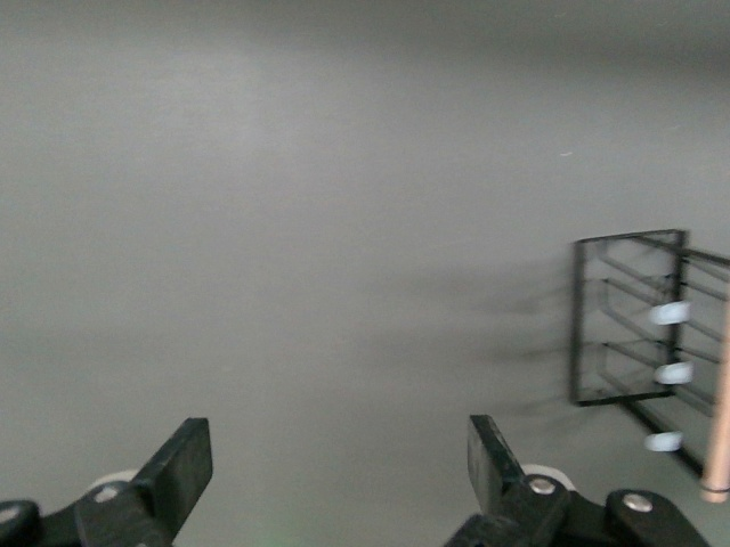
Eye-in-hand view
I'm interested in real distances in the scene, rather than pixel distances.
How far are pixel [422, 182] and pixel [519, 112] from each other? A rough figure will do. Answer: 137 mm.
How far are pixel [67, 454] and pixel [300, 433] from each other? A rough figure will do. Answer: 321 mm.
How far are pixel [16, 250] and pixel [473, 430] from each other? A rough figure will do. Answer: 614 mm.
